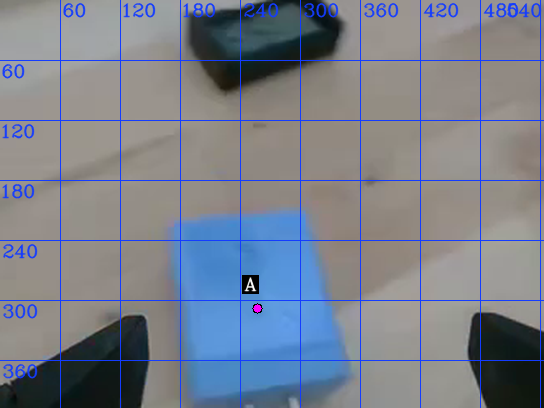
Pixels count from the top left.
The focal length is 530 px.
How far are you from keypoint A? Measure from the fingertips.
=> about 51 mm
